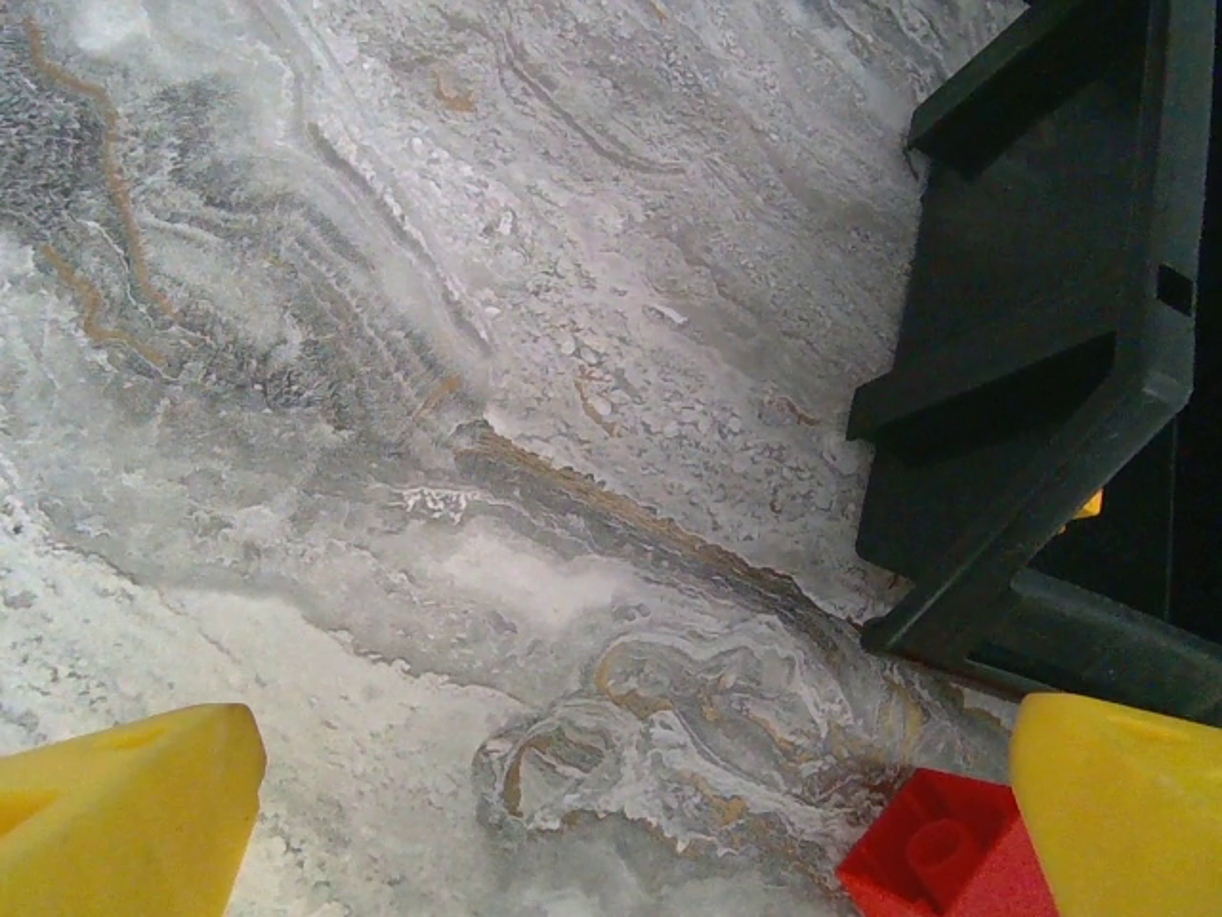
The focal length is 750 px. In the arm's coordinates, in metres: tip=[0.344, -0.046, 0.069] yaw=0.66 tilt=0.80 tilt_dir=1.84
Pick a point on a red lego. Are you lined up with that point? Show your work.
Red lego: at (948, 851)
Going straight down, the gripper lands at: (526, 717)
Offset right in the picture ≈ 0.078 m
Offset up in the picture ≈ -0.025 m
Picture right, in the arm's axes = (cos(yaw), sin(yaw)) = (cos(0.66), sin(0.66)) = (0.790, 0.613)
Picture up, in the arm's axes = (-sin(yaw), cos(yaw)) = (-0.613, 0.790)
Move = offset right × picture right + offset up × picture up = 0.078 × (0.790, 0.613) + (-0.025) × (-0.613, 0.790) = (0.077, 0.028) m
Target = tip + move = (0.344, -0.046) + (0.077, 0.028) = (0.421, -0.018) m
Length of the move = √(0.077² + 0.028²) = 0.082 m
Lined up (within 0.02 m)? 0.082 ≥ 0.02, so no
